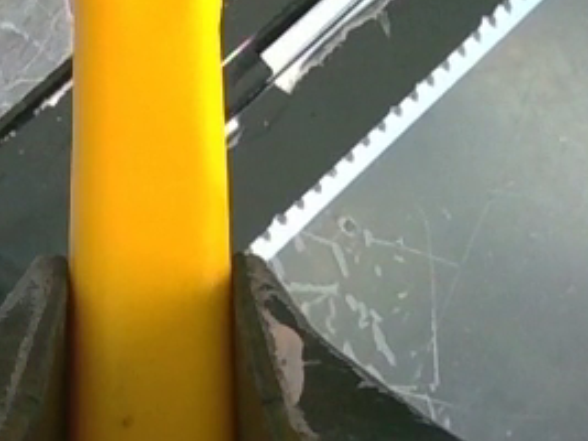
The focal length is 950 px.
Measured from the camera, the spot at 463,29 is 0.463 m away.
The estimated distance from the spot at 322,327 to the spot at 496,91 is 0.145 m.
From where the picture was taken, the spot at 133,226 is about 0.126 m away.
Judging by eye, the spot at 183,391 is 0.120 m from the camera.
Between the spot at 322,327 and the spot at 558,325, the lens is nearest to the spot at 322,327.
In camera coordinates, the spot at 443,360 has a depth of 0.519 m.
